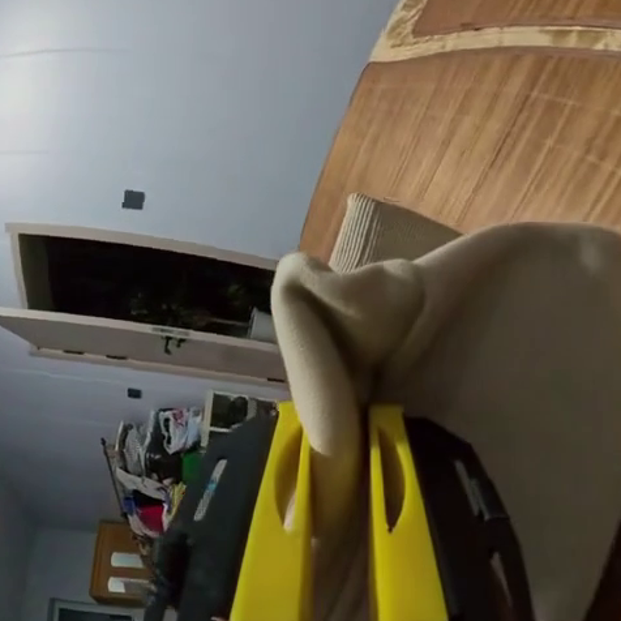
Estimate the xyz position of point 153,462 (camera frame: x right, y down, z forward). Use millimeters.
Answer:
(-1454, 1275, 2939)

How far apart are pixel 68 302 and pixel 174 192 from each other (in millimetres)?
1776

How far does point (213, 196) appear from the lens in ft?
7.469

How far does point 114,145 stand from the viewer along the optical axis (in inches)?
79.15

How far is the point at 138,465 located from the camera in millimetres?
2991

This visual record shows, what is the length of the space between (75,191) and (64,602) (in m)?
5.548

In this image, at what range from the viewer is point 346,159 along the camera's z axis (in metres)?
1.330

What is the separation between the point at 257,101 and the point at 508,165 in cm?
184.7

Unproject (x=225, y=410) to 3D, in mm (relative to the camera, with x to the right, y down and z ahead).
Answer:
(-770, 848, 3117)

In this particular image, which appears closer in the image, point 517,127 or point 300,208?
point 517,127

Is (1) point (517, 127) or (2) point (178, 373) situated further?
(2) point (178, 373)

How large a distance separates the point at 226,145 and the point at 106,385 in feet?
7.568

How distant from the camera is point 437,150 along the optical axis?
706 mm

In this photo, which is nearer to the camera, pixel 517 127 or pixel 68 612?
pixel 517 127

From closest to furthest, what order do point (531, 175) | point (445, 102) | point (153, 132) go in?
1. point (531, 175)
2. point (445, 102)
3. point (153, 132)

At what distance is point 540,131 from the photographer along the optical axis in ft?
1.439

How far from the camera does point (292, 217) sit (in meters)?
2.388

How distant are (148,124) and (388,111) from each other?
5.170 ft

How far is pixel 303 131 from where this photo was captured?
2.077 m

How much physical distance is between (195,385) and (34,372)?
160.8cm

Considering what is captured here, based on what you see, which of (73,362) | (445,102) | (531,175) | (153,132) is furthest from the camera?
(73,362)

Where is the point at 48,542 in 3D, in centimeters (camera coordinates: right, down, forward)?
(-434.6, 325.3, 418.6)

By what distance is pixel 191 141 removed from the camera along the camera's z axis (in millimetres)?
2063
